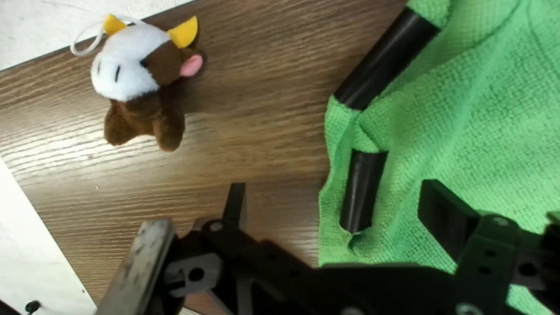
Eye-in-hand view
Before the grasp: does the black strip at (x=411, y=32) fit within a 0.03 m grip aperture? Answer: Yep.
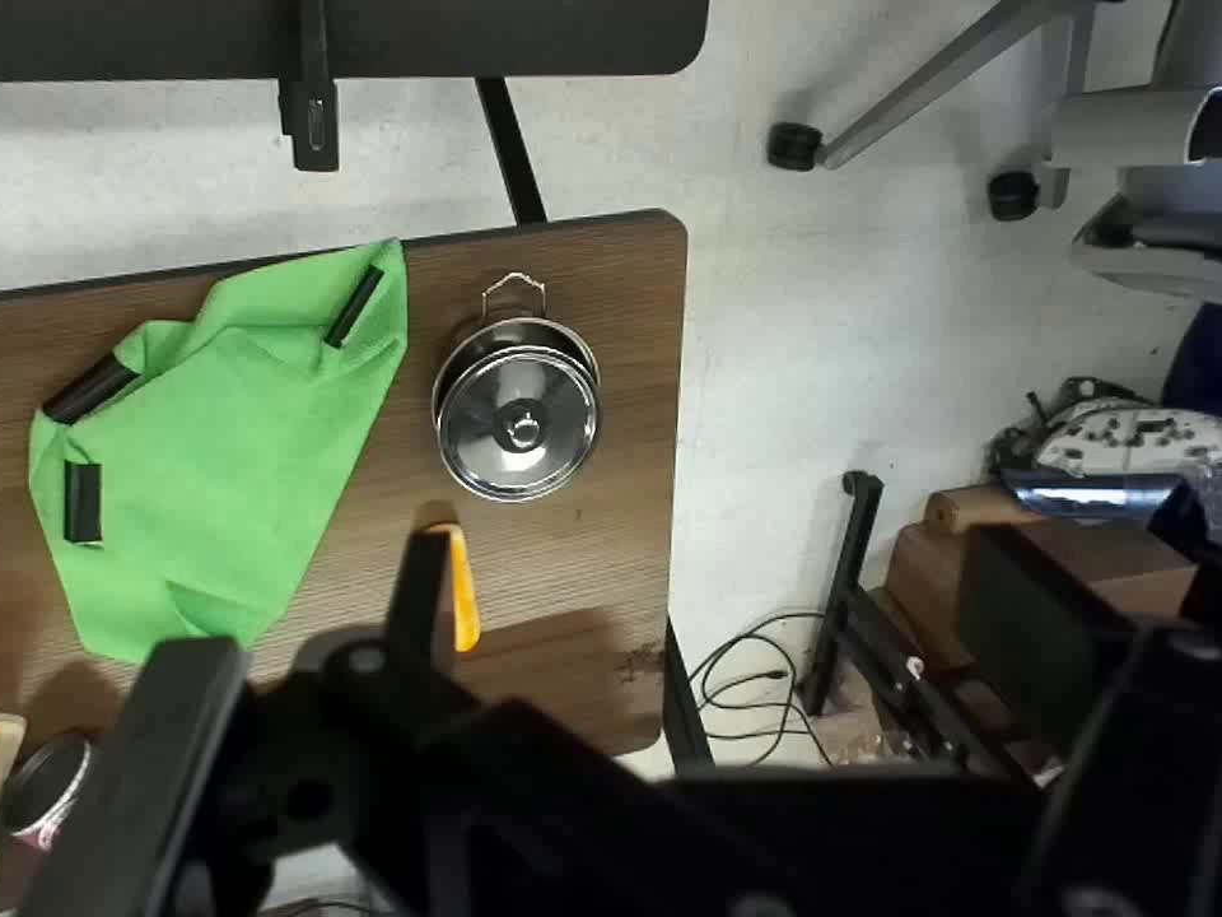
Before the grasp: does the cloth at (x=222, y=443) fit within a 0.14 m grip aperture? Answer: Nope.
